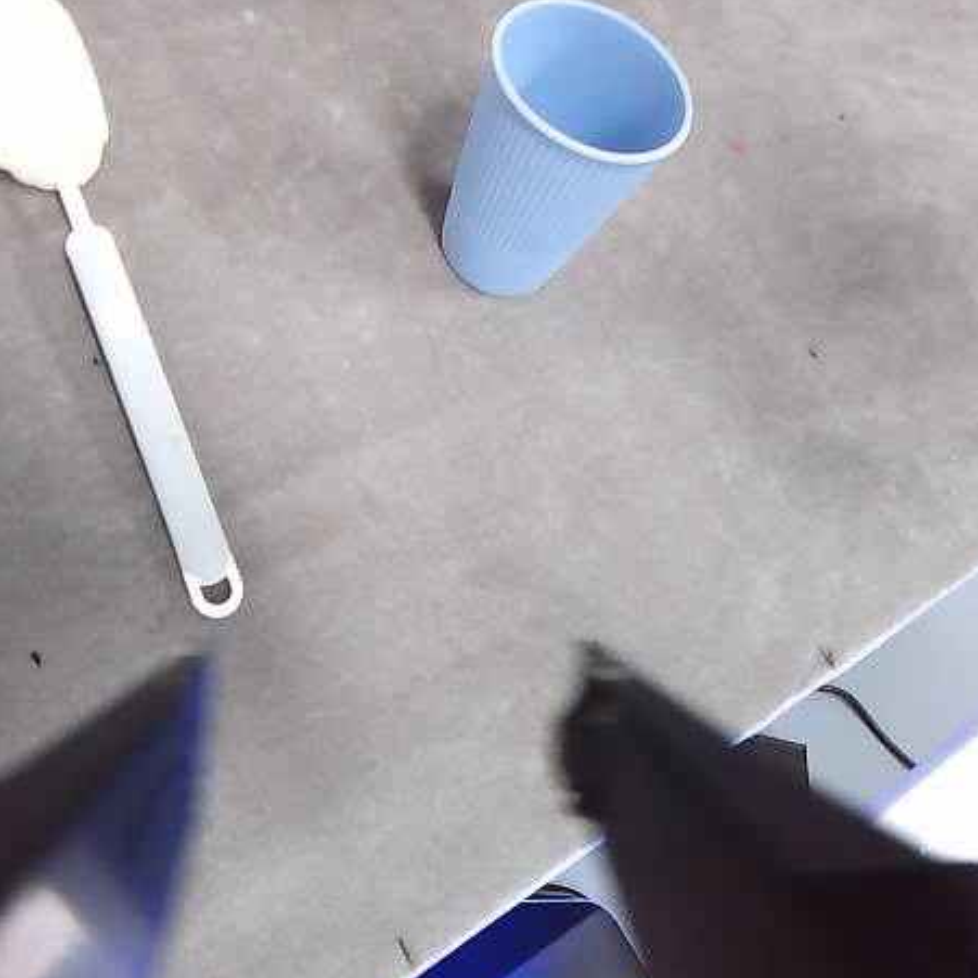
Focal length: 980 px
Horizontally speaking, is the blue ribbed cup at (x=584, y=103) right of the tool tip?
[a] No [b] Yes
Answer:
[b] Yes
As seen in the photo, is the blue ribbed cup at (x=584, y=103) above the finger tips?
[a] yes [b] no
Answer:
[a] yes
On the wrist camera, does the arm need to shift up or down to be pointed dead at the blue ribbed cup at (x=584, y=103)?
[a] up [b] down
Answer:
[a] up
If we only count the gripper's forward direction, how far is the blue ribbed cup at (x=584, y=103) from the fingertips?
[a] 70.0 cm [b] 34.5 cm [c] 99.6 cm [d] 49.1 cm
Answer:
[b] 34.5 cm
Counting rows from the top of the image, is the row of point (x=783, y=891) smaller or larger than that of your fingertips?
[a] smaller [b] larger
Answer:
[b] larger
